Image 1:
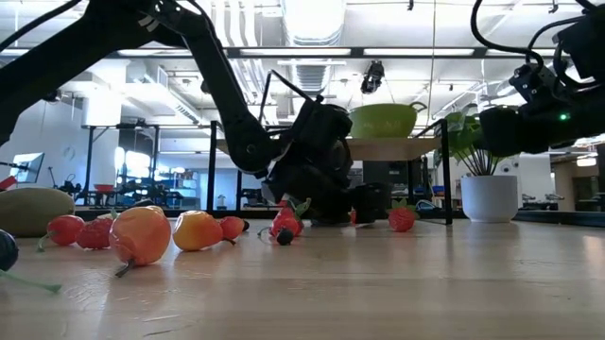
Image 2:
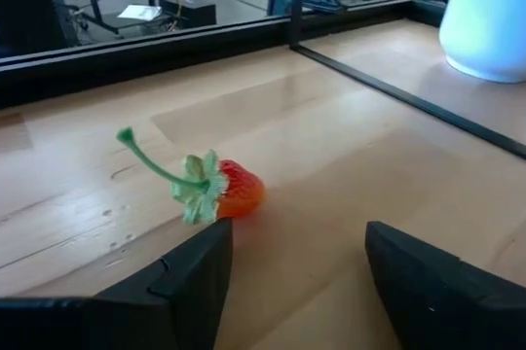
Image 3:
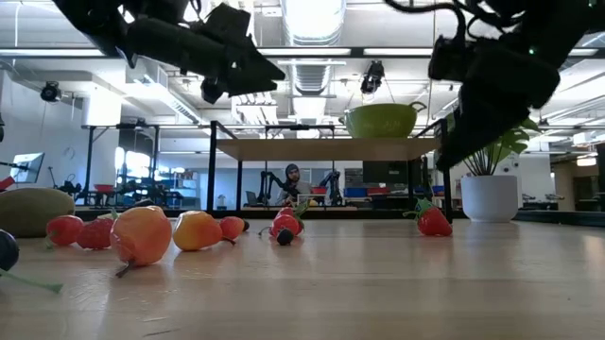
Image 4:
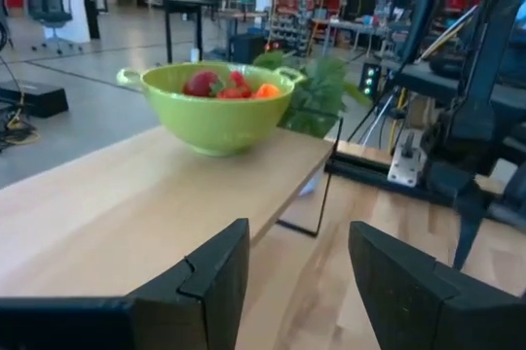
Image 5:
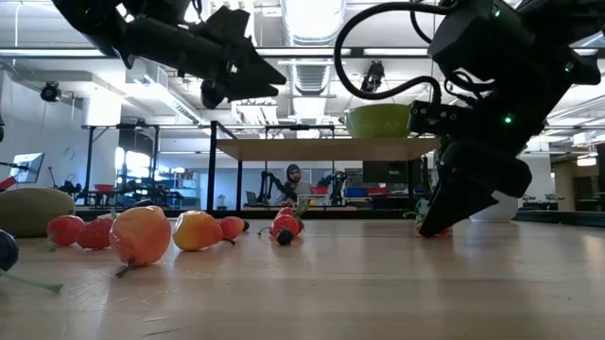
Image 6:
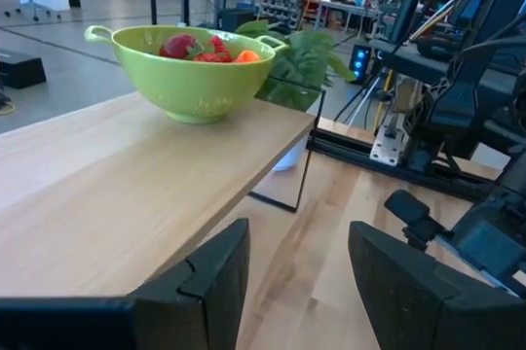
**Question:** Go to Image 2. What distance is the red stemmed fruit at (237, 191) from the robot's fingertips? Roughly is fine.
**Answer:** 3 centimeters

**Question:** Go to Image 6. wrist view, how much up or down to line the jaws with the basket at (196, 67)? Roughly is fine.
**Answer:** up: 5 centimeters

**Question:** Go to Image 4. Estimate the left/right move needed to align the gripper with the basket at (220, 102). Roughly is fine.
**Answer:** left: 5 centimeters

